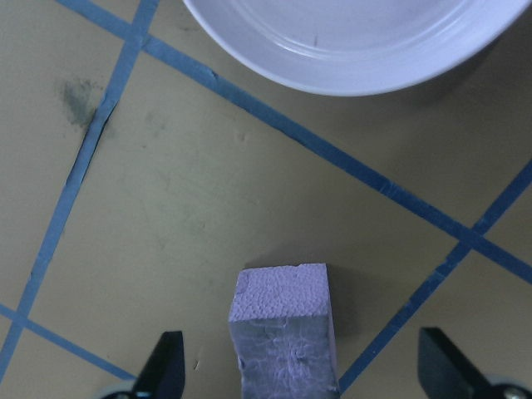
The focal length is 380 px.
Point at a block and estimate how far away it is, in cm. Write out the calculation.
Position in the image: (279, 316)
Opposite edges: (232, 339), (332, 330)
Size in the image = sqrt((332 - 232)^2 + (339 - 330)^2) = 100 px
Real size: about 5.5 cm
Depth = focal length * real size / size in the image = 380 * 5.5 / 100 = 20.9 cm
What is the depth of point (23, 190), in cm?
26.4
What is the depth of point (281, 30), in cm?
21.1
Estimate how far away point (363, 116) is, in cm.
22.5
